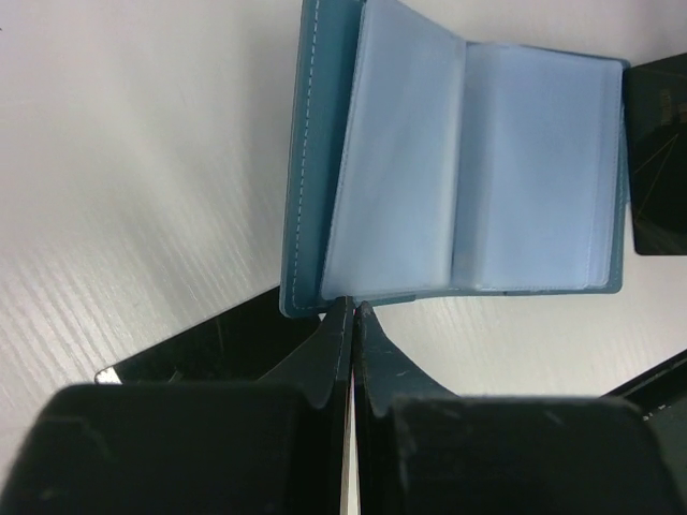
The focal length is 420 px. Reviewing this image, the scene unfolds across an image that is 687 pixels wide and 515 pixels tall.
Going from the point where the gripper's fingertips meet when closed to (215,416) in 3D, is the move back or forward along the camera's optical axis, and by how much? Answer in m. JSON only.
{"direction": "back", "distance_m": 0.117}

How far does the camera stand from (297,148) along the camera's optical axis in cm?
14.0

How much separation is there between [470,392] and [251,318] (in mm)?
104

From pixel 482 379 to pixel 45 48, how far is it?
0.21 metres

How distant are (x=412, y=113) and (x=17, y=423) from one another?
0.18 metres

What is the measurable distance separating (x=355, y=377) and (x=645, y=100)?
0.18m

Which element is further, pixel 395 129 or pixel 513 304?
pixel 513 304

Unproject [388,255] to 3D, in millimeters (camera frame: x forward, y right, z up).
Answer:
(152, 14, 1)

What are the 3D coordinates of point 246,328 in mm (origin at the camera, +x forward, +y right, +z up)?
(163, -40, -28)

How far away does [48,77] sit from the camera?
138mm

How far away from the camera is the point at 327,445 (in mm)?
50

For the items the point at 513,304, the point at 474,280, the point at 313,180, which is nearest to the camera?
the point at 313,180

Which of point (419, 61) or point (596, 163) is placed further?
point (596, 163)

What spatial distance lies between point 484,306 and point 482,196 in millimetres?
51

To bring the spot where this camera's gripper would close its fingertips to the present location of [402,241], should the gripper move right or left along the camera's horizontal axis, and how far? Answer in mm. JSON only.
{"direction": "right", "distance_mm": 18}

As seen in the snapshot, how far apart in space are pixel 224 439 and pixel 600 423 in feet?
0.09

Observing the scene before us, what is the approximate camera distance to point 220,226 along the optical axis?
156 millimetres

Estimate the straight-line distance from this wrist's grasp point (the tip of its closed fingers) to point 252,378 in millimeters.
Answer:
51

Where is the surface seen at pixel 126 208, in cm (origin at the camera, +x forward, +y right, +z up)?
(14.8, -7.9, 1.8)

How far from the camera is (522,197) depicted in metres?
0.17

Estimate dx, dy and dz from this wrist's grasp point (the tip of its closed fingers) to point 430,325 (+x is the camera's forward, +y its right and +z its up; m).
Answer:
(0.031, 0.034, -0.010)

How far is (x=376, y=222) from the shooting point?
0.15 metres

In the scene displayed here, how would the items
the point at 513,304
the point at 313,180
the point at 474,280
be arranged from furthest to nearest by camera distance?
the point at 513,304
the point at 474,280
the point at 313,180

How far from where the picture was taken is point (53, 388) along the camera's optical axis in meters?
0.15

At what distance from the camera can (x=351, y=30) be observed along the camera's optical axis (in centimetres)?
14.4

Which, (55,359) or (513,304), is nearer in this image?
(55,359)

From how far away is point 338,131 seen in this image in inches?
5.68
